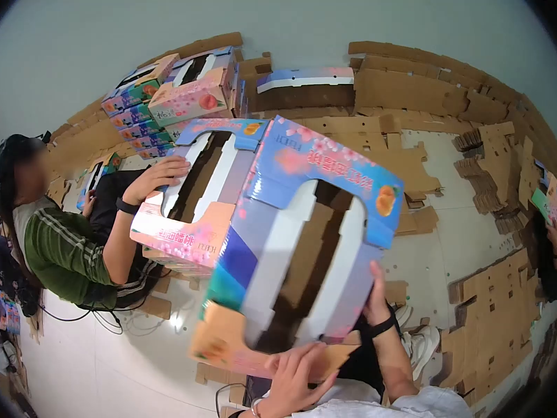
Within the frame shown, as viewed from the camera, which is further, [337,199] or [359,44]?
[359,44]

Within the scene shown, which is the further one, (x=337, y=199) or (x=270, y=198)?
(x=337, y=199)

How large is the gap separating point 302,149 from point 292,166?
0.031 meters

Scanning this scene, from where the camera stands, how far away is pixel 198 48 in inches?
30.36

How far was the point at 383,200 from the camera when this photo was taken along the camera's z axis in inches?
12.49

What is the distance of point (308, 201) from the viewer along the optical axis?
0.299m

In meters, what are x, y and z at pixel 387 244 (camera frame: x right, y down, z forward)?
(0.174, 0.057, 0.307)

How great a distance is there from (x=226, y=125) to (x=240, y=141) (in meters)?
0.087

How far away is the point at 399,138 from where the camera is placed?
90.1 centimetres

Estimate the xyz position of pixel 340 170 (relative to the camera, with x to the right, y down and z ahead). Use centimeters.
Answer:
(9.3, -5.8, 30.7)

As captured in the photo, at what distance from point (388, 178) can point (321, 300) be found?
225 millimetres

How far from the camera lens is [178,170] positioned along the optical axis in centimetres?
46.7

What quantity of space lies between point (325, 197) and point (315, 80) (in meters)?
0.747

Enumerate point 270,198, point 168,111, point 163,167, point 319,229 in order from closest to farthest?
1. point 270,198
2. point 319,229
3. point 163,167
4. point 168,111

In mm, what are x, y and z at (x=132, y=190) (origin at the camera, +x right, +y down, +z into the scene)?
(-355, -44, 432)

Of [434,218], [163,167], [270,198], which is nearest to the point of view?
[270,198]

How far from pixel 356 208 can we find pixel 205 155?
0.489 metres

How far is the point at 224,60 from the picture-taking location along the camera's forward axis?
60.4 cm

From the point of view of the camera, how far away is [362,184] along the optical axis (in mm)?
312

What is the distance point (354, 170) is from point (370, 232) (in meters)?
0.098

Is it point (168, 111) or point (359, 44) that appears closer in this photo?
point (168, 111)

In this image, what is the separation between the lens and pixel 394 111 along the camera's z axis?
1051mm

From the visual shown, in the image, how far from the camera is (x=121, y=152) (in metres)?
1.200
